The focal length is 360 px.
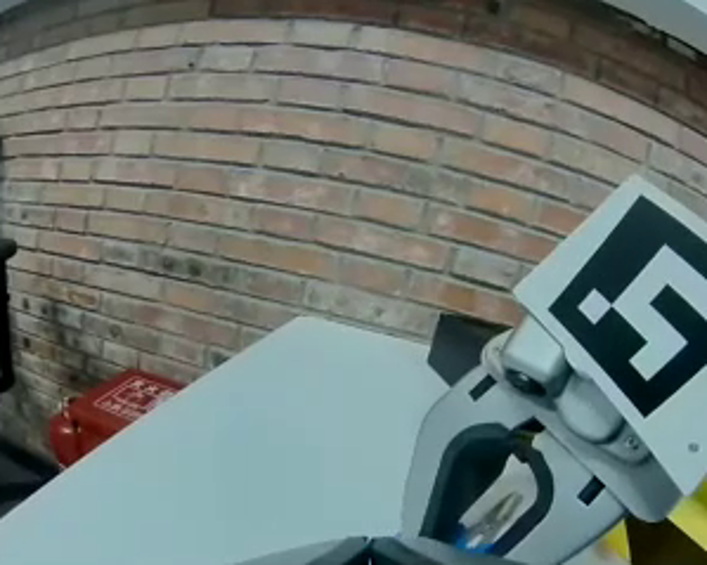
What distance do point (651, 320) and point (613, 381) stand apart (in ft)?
0.077

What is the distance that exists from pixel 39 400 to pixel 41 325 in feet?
0.821

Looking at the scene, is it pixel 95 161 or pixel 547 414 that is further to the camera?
pixel 95 161

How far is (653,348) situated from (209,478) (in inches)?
9.40

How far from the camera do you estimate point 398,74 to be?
0.603 m

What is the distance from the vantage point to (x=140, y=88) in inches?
26.86

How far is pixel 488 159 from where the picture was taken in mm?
592

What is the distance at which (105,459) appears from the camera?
0.610ft

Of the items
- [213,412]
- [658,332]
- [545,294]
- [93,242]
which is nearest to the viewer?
[658,332]

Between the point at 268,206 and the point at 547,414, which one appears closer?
the point at 547,414

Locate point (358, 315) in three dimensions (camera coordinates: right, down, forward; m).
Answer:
(0.008, 0.059, 0.647)

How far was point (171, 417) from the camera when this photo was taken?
0.252 meters

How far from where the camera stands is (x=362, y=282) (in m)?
0.642

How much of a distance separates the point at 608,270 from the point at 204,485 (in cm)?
23.6

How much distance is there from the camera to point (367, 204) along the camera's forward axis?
630 millimetres

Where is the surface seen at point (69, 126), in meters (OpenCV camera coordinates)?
(-0.656, -0.399, 0.720)

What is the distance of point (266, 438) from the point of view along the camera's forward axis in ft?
0.831

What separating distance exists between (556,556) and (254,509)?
0.538 feet

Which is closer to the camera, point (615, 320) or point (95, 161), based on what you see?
point (615, 320)

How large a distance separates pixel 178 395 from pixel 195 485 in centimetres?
11.6

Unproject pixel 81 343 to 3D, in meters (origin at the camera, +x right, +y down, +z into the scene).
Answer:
(-0.678, 0.122, 0.765)

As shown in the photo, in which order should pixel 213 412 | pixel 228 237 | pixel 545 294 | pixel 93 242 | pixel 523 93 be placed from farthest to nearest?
pixel 93 242 > pixel 228 237 > pixel 523 93 > pixel 213 412 > pixel 545 294

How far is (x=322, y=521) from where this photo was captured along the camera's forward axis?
0.589 ft
